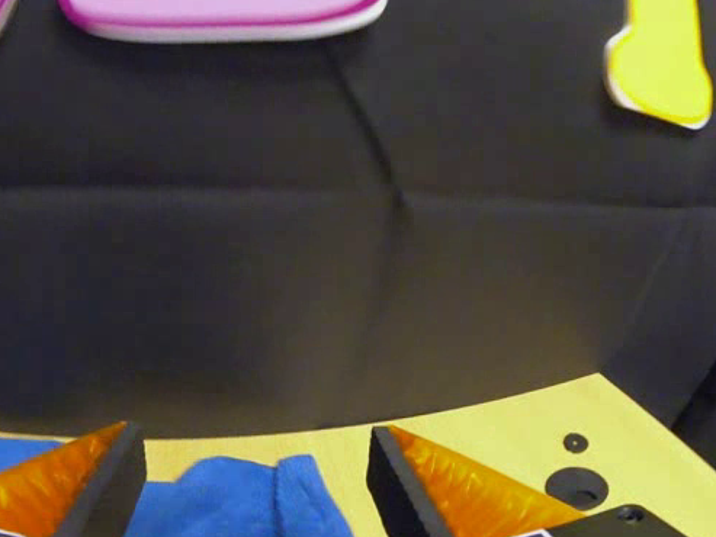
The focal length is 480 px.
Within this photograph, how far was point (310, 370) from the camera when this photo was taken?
30.7 cm

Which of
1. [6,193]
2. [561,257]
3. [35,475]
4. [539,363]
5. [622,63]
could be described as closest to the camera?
[35,475]

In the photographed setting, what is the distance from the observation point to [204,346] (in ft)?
0.885

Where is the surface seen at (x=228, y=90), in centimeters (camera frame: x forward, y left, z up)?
(19.4, 5.6, 9.3)

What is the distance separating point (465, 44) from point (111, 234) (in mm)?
219

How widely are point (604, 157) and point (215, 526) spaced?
370 millimetres

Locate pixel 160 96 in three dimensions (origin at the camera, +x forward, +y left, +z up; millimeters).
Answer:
(185, 87, 90)

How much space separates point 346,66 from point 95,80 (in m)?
0.119

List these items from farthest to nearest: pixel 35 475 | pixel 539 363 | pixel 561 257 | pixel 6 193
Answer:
pixel 539 363
pixel 561 257
pixel 6 193
pixel 35 475

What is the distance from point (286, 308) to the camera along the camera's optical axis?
0.272 metres

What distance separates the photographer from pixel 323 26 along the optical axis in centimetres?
18.8

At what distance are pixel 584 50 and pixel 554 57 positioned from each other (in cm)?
3.0

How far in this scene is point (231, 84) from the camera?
193 mm

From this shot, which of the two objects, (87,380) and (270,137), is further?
(87,380)

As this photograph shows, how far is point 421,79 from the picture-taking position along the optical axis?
22.0cm

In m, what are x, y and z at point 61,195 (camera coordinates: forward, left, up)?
(0.193, 0.144, 0.041)

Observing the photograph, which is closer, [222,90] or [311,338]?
[222,90]

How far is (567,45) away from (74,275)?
327 millimetres

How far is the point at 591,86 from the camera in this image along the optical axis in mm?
254

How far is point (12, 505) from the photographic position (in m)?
0.071

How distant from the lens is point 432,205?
26.2cm

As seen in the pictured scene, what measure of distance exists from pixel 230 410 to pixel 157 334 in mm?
93

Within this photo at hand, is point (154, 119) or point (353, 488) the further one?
point (353, 488)
